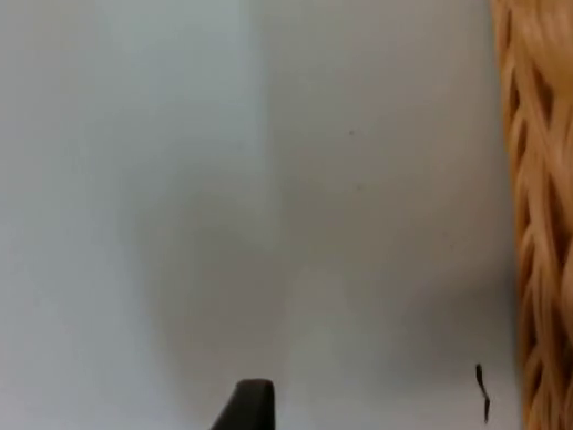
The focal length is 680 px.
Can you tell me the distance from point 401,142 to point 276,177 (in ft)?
0.09

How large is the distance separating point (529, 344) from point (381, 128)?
5.4 cm

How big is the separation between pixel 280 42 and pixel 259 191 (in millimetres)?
29

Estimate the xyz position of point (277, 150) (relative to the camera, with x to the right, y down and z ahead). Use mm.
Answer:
(-2, -13, 134)

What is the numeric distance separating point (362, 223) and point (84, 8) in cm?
6.6

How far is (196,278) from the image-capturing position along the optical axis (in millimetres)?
133

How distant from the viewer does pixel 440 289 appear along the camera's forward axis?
143 millimetres

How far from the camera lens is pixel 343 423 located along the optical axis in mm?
142

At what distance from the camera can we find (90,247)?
5.07 inches

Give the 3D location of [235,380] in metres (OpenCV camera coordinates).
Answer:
(-0.010, 0.033, 0.136)

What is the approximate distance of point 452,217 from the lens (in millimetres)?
141

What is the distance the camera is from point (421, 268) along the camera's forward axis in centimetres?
14.2

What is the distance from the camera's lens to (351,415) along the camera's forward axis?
14.2 centimetres

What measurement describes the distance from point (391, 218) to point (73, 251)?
63mm

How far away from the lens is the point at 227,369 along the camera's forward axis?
13.6 cm

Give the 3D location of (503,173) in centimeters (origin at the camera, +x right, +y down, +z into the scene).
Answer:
(4.5, -0.9, 14.2)

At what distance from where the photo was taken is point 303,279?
13.7 centimetres

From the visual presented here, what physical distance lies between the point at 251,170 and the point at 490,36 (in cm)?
5.6
